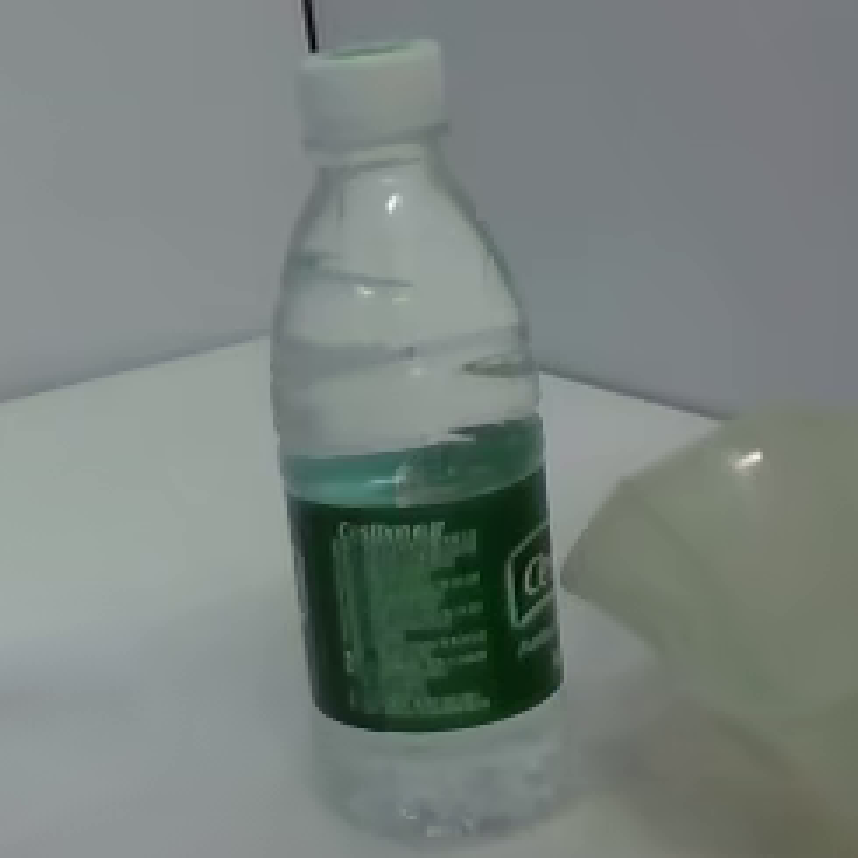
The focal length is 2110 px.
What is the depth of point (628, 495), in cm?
51.8
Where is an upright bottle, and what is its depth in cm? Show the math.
Pixel: (429, 467)
Edges: (361, 51), (461, 836)
Size in the image = √((461 − 361)² + (836 − 51)²) = 791 px
Real size ≈ 17.7 cm
Depth = focal length × real size ÷ size in the image = 2110 × 17.7 ÷ 791 = 47.2 cm
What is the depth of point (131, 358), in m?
0.955
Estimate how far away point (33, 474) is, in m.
0.816
